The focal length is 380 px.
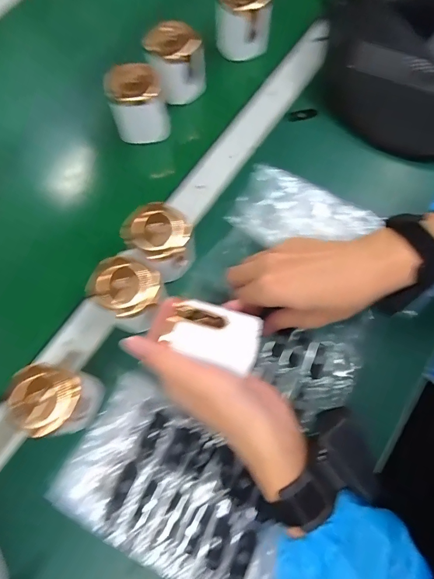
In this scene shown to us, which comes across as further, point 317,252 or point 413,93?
point 413,93

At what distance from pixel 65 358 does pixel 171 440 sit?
14.6 cm

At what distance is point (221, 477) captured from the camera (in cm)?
32.4

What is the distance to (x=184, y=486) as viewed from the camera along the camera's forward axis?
0.321 meters

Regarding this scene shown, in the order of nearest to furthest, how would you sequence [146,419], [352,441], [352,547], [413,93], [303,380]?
[352,547] < [352,441] < [146,419] < [303,380] < [413,93]

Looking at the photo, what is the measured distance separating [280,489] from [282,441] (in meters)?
0.033

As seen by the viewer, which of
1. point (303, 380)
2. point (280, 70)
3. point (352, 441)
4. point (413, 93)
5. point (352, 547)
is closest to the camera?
point (352, 547)

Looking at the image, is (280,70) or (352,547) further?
(280,70)

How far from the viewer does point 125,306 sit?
338 mm

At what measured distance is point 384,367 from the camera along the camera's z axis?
0.396m

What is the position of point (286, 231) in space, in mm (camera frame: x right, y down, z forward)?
(75, -63, 408)

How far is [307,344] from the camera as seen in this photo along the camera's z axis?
398 mm

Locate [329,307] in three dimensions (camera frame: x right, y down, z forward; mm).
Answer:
(96, 15, 324)

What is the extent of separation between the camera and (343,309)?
1.063 feet

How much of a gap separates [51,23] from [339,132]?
691 mm

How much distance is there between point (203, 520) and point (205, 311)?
0.174 m

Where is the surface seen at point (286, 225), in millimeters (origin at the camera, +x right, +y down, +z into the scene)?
(74, -69, 407)

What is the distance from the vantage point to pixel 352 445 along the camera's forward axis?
0.304 metres

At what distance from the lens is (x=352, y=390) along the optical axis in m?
0.382

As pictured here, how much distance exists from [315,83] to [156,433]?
45.4cm

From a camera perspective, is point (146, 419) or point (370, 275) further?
point (146, 419)

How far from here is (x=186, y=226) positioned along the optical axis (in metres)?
0.380

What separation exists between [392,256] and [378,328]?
123mm
